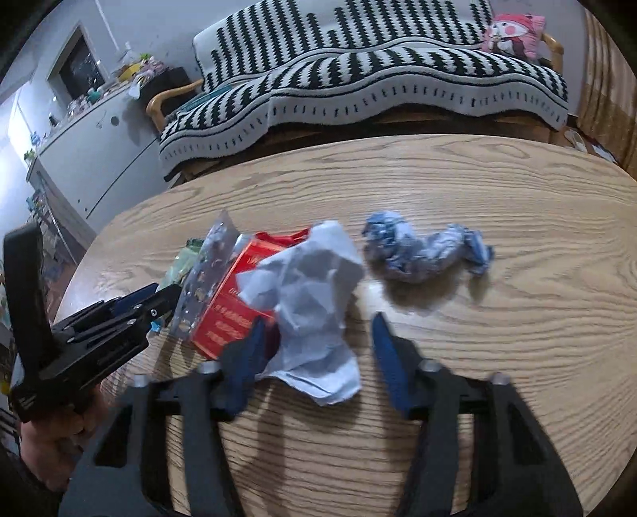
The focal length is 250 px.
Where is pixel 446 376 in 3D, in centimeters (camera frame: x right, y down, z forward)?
(4.2, 3.8, 6.7)

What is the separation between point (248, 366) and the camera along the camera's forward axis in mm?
79

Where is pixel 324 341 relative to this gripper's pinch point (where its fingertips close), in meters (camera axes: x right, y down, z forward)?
(0.001, 0.000, -0.022)

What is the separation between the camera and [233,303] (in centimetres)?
14.0

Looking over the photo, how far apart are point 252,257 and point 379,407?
0.121 meters

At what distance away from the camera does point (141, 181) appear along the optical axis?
1101mm

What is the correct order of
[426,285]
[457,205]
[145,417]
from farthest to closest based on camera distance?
[457,205], [426,285], [145,417]

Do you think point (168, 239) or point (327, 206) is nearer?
point (327, 206)

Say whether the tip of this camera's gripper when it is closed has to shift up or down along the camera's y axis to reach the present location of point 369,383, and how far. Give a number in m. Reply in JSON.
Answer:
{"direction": "down", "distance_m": 0.029}

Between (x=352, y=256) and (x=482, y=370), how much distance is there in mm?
96

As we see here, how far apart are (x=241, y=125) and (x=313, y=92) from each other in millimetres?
267

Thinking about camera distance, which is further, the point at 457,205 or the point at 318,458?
the point at 457,205

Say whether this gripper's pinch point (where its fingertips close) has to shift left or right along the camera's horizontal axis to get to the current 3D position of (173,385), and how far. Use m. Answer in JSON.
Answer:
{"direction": "left", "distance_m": 0.052}

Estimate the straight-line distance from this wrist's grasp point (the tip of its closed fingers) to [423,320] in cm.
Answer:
5.9

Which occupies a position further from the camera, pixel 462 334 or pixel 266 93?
pixel 266 93

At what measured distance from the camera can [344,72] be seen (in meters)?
0.549

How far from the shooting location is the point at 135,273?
249mm

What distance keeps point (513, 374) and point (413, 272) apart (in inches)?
3.40

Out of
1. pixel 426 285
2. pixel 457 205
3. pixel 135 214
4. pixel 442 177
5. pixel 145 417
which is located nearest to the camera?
pixel 145 417

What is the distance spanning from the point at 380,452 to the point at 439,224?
0.511 feet

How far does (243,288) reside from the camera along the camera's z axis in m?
0.114

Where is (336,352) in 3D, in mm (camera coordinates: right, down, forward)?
(8, 43, 110)

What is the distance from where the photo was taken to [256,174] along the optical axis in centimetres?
28.6

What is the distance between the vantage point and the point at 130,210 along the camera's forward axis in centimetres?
40.2

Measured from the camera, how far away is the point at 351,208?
20.0cm

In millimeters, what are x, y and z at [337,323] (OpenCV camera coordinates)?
(8, 28, 108)

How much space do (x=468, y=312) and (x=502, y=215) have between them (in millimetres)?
93
